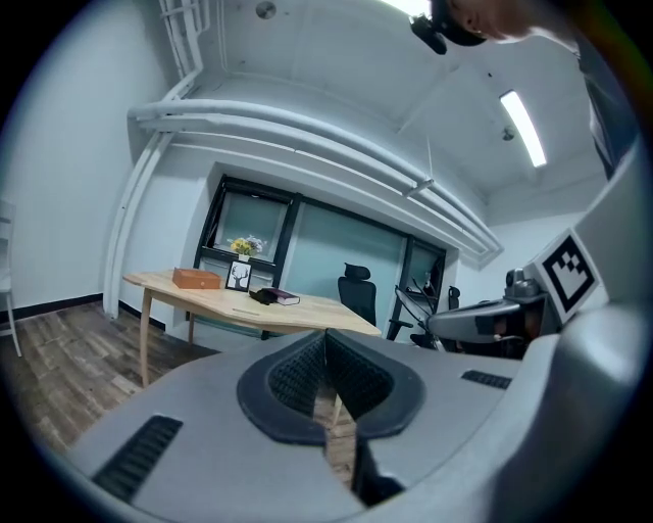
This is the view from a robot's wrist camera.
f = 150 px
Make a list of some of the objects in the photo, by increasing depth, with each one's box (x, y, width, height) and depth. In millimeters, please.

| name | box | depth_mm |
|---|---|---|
| brown wooden box | [172, 268, 48, 21] | 619 |
| dark red book | [264, 288, 36, 17] | 908 |
| framed deer picture | [225, 260, 27, 32] | 954 |
| yellow flower bouquet | [228, 236, 38, 20] | 1051 |
| black office chair | [338, 264, 74, 76] | 1508 |
| black office chair | [448, 286, 12, 25] | 1859 |

